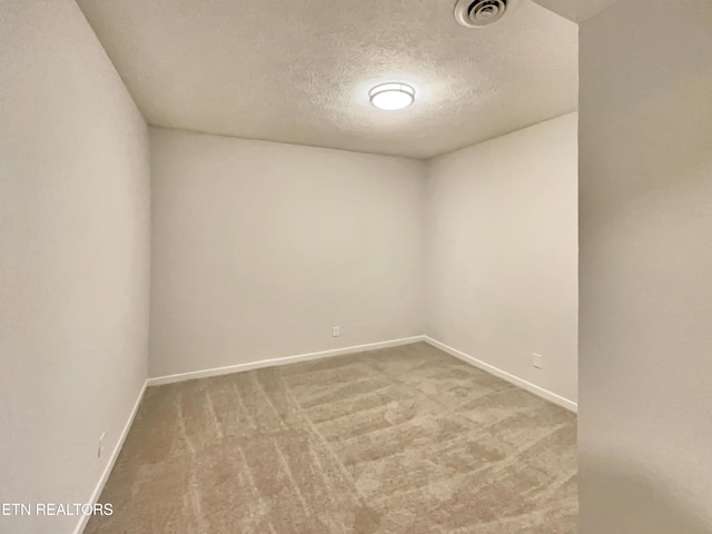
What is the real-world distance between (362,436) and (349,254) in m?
2.15

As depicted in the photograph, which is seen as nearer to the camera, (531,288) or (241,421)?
(241,421)

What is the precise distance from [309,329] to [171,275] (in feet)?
5.04

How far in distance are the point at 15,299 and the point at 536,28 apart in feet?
7.93

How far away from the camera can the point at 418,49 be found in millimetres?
1753

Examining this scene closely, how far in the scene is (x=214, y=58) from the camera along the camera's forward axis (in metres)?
1.86

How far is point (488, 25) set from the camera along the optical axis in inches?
61.2

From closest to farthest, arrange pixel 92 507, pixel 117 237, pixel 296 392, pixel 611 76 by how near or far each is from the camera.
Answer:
pixel 611 76
pixel 92 507
pixel 117 237
pixel 296 392

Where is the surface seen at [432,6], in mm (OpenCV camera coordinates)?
(337, -1153, 1430)

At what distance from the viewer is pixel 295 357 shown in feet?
12.0

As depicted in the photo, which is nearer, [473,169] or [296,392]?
[296,392]

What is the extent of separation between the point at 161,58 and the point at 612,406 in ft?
8.73

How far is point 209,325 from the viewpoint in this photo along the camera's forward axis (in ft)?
10.8

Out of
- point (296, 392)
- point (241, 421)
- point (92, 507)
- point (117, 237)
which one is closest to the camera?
point (92, 507)

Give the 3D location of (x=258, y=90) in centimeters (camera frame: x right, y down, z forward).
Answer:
(-68, -123, 225)

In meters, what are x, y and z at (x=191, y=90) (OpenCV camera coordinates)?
(-1.16, -1.24, 2.28)

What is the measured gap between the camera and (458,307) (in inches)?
153

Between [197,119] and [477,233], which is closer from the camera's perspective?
[197,119]

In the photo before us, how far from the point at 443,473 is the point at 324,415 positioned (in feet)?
3.32

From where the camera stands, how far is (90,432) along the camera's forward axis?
5.23 ft

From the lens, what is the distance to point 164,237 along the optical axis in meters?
3.09

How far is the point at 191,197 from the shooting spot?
317cm

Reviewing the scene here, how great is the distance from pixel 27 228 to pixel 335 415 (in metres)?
2.19
